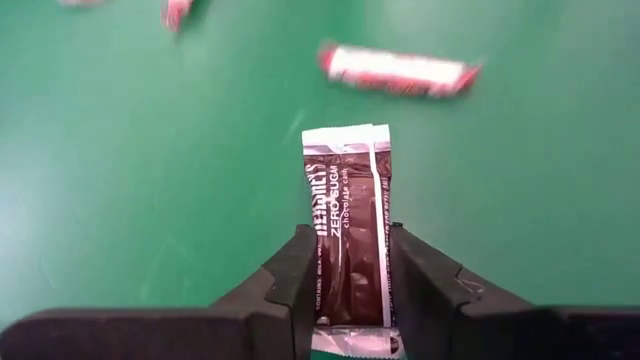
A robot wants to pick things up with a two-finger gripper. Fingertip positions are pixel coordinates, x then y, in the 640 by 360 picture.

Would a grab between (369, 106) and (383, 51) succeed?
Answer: Yes

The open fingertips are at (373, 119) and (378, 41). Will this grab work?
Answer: Yes

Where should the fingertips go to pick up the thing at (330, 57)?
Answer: [[313, 59], [487, 86]]

